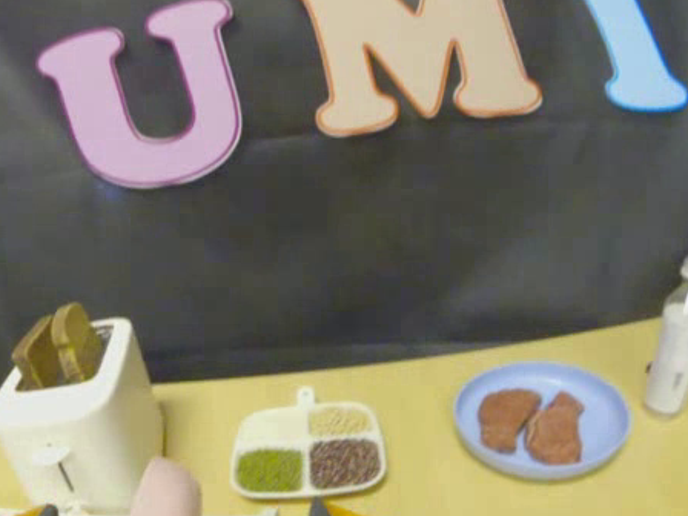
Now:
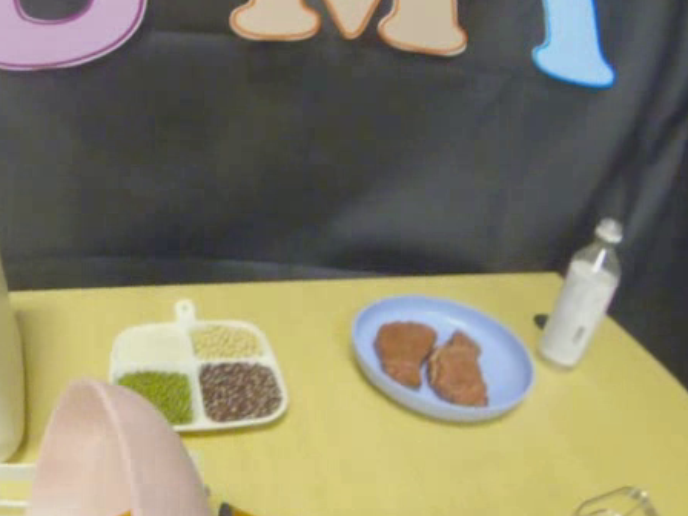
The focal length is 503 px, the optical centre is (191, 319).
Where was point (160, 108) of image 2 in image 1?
[274, 209]
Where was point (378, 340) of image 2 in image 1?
[481, 408]
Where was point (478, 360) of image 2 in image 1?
[577, 418]
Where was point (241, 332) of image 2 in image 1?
[353, 412]
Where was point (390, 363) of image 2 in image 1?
[489, 429]
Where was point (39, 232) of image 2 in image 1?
[181, 331]
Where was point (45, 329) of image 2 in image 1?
[183, 414]
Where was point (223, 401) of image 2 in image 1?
[327, 472]
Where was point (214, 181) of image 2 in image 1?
[334, 271]
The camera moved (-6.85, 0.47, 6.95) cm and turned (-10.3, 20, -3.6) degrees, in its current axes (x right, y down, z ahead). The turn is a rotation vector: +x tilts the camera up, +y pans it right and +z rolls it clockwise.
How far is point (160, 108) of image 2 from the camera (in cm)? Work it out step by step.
In image 1: (274, 209)
Lens distortion: too large to triangulate
Depth ≈ 60.5 cm
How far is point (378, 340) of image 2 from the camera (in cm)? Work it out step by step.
In image 1: (481, 408)
Lens distortion: too large to triangulate
Depth ≈ 50.6 cm
